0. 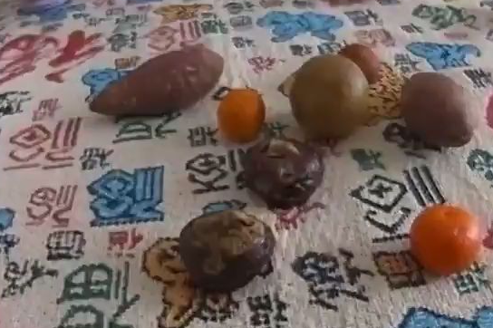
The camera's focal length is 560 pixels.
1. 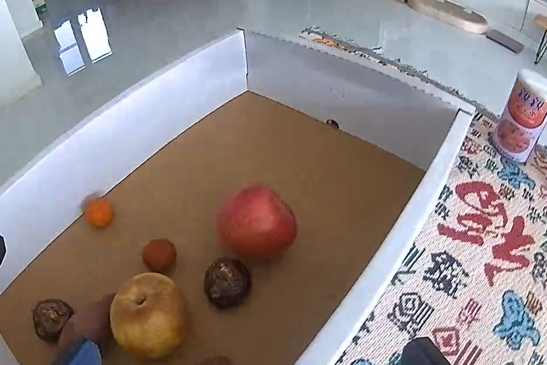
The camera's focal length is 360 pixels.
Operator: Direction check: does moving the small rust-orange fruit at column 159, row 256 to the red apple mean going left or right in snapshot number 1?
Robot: right
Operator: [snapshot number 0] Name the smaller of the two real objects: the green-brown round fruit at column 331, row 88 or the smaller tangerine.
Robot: smaller tangerine
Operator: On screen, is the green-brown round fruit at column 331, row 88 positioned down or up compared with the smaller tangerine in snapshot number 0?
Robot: up
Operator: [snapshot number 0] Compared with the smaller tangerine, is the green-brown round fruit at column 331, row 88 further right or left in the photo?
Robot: left
